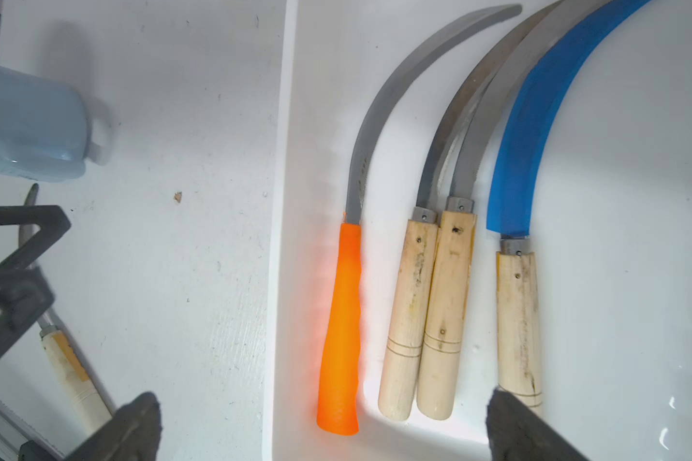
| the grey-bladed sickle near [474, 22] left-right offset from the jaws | 10.9 centimetres to the right |
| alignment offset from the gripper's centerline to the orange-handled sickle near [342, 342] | 2.8 centimetres to the right / 9.5 centimetres down |
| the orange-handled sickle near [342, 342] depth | 24.2 centimetres |
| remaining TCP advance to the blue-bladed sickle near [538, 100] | 13.9 centimetres |
